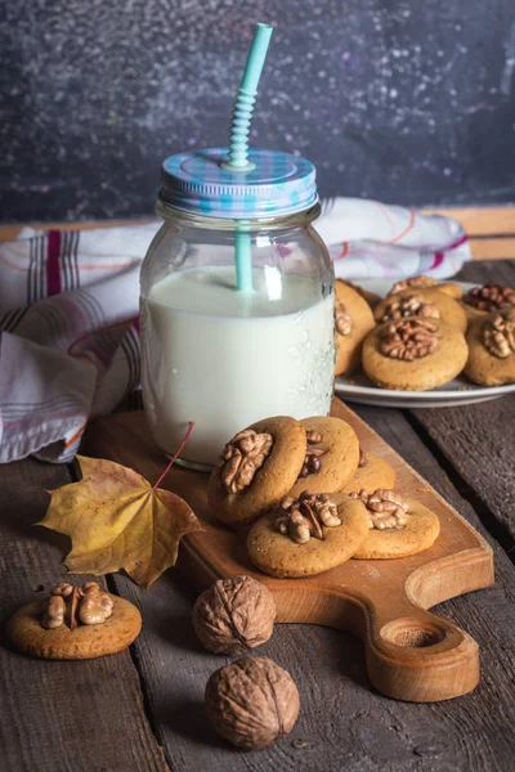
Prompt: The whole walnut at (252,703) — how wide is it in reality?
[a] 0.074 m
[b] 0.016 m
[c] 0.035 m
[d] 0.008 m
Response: c

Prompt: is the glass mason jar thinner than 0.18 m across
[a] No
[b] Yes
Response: b

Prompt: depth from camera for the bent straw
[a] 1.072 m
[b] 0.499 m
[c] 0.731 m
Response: c

